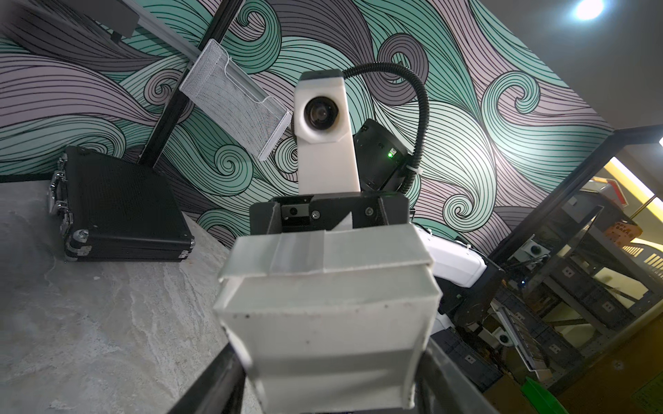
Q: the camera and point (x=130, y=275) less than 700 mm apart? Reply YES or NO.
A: YES
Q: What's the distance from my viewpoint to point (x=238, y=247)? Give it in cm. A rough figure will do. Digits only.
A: 10
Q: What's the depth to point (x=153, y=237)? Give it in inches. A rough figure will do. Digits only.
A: 19
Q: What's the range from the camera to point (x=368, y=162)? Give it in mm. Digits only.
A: 244
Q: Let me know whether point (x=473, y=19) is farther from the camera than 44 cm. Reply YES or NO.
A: YES
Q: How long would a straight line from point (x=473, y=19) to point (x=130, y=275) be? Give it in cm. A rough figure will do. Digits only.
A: 97
